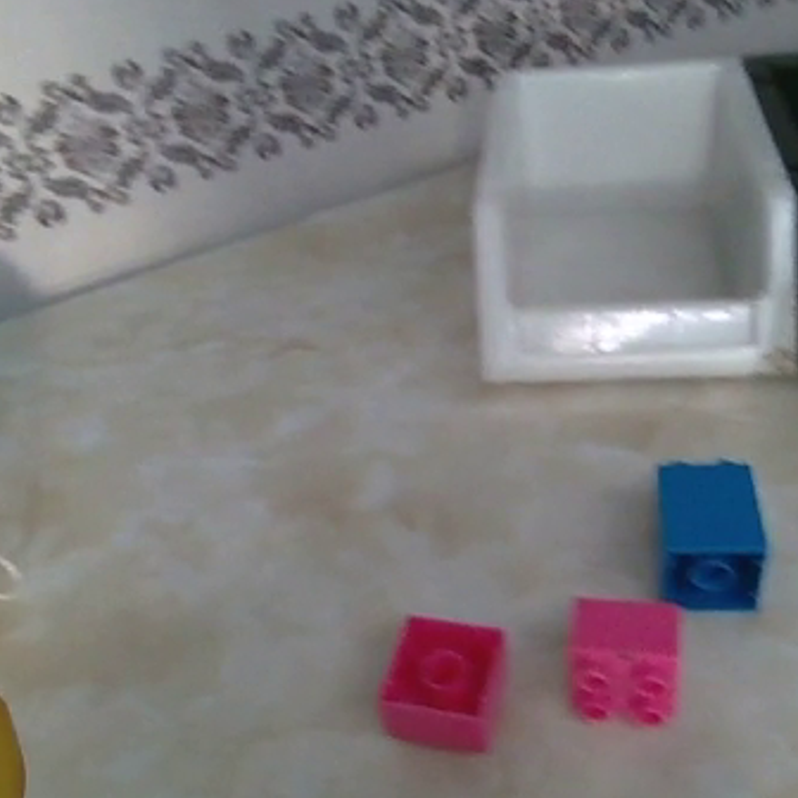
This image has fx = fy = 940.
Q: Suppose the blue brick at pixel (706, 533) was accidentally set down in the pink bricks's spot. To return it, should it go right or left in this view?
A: Right
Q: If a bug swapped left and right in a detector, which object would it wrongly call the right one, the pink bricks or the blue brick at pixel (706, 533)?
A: The pink bricks
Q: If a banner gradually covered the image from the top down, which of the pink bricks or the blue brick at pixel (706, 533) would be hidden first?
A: The blue brick
